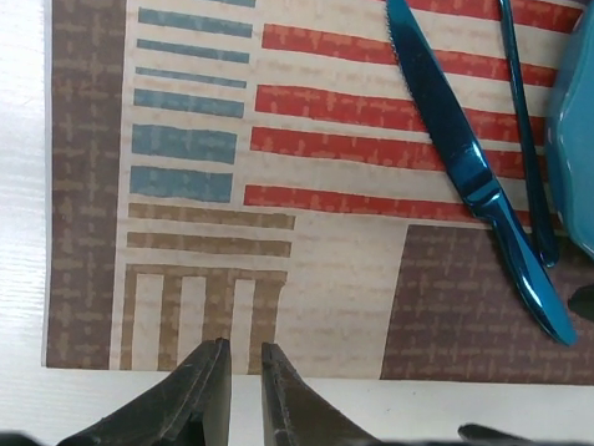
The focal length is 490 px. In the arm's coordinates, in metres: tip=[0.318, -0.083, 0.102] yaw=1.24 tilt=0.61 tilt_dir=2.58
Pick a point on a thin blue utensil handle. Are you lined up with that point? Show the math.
Thin blue utensil handle: at (519, 104)
Going straight down, the gripper lands at: (219, 273)
Gap right in the image ≈ 0.145 m
Gap up in the image ≈ 0.080 m
Image right, in the arm's axes = (cos(yaw), sin(yaw)) = (cos(1.24), sin(1.24)) = (0.325, 0.946)
Image up, in the arm's axes = (-sin(yaw), cos(yaw)) = (-0.946, 0.325)
Move = gap right * image right + gap up * image up = 0.145 * (0.325, 0.946) + 0.080 * (-0.946, 0.325) = (-0.029, 0.163) m
Target = tip + move = (0.318, -0.083) + (-0.029, 0.163) = (0.289, 0.080) m
Length of the move = sqrt((-0.029)^2 + 0.163^2) = 0.166 m
Lined up (within 0.02 m)? 0.166 >= 0.02, so no
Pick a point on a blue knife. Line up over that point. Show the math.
Blue knife: at (470, 166)
Going straight down, the gripper lands at: (219, 273)
Gap right in the image ≈ 0.122 m
Gap up in the image ≈ 0.050 m
Image right, in the arm's axes = (cos(yaw), sin(yaw)) = (cos(1.24), sin(1.24)) = (0.325, 0.946)
Image up, in the arm's axes = (-sin(yaw), cos(yaw)) = (-0.946, 0.325)
Move = gap right * image right + gap up * image up = 0.122 * (0.325, 0.946) + 0.050 * (-0.946, 0.325) = (-0.008, 0.132) m
Target = tip + move = (0.318, -0.083) + (-0.008, 0.132) = (0.310, 0.049) m
Length of the move = sqrt((-0.008)^2 + 0.132^2) = 0.132 m
Already lined up (within 0.02 m)? 0.132 >= 0.02, so no
